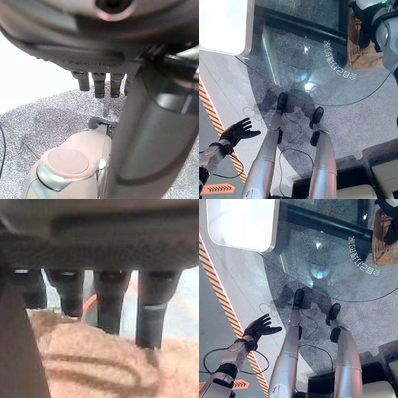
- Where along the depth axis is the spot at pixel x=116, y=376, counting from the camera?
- Maybe 17.9 cm.
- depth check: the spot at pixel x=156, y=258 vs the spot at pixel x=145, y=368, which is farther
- The spot at pixel x=145, y=368 is the farther one.
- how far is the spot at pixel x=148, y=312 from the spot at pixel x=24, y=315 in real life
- Just about 9.5 cm.
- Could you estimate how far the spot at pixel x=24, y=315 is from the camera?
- Its depth is about 6.7 cm.
